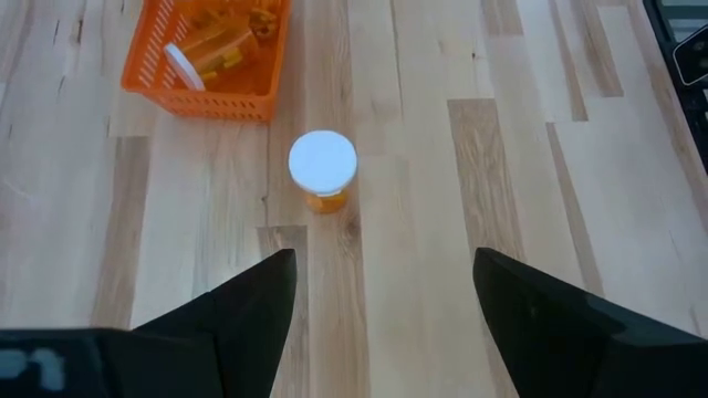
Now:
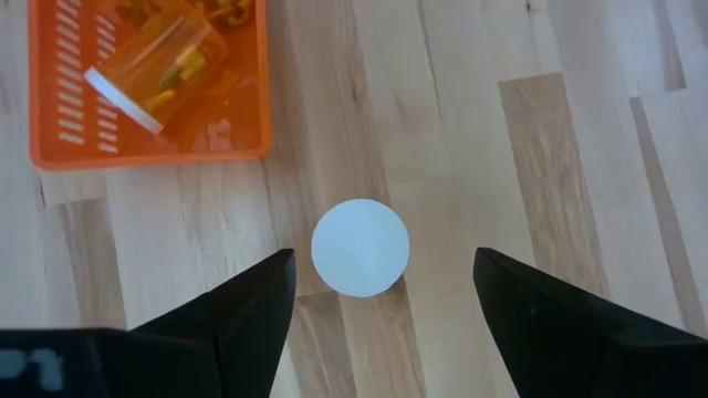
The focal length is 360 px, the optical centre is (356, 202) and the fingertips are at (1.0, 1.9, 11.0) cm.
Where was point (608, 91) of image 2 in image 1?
[529, 115]
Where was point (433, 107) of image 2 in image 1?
[397, 109]
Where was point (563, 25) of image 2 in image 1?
[498, 70]
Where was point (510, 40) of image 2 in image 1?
[458, 74]
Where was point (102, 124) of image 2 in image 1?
[166, 76]
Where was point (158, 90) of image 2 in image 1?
[207, 70]
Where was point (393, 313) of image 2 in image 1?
[347, 249]
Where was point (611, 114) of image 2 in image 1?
[531, 131]
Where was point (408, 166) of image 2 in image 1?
[374, 144]
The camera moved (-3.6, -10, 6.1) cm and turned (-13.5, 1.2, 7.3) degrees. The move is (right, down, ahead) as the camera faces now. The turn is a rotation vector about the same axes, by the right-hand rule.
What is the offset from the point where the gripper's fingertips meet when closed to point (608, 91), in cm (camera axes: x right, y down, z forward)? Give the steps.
Match in image 1: (529, 115)
Lens distortion: small
With the camera's turn undone = (529, 115) rotated by (13.5, -1.2, -7.3) degrees = (517, -4)
Parallax in y = -4 - 91 = -95 px
Pixels from centre = -4 - 202 = -206 px
Depth = (focal length * move down - pixels from centre * move ahead) / parallax = (360 * (-10) - (-206) * 6.1) / (-95) = (-3600 - (-1256.6)) / (-95) = -2343.4 / (-95) = 24.7 cm
Right of the camera ~ 17.6 cm
Down from the camera ~ -7.7 cm
Offset = (right, down, depth) - fingertips = (17.6, -7.7, 24.7) - (1.0, 1.9, 11.0) = (16.6, -9.6, 13.7) cm
Between the fingers? no
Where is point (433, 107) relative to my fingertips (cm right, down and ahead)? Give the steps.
Match in image 1: (397, 109)
Lens distortion: small
With the camera's turn undone = (397, 109) rotated by (13.5, -1.2, -7.3) degrees = (374, 7)
Parallax in y = 7 - 107 = -100 px
Pixels from centre = 7 - 202 = -195 px
Depth = (focal length * move down - pixels from centre * move ahead) / parallax = (360 * (-10) - (-195) * 6.1) / (-100) = (-3600 - (-1189.5)) / (-100) = -2410.5 / (-100) = 24.1 cm
Right of the camera = (x - centre x) * depth / focal length = (433 - 356) * 24.1 / 360 = 5.2 cm
Down from the camera = (y - centre y) * depth / focal length = (107 - 202) * 24.1 / 360 = -6.4 cm
Offset = (right, down, depth) - fingertips = (5.2, -6.4, 24.1) - (1.0, 1.9, 11.0) = (4.2, -8.3, 13.1) cm
Between the fingers? no
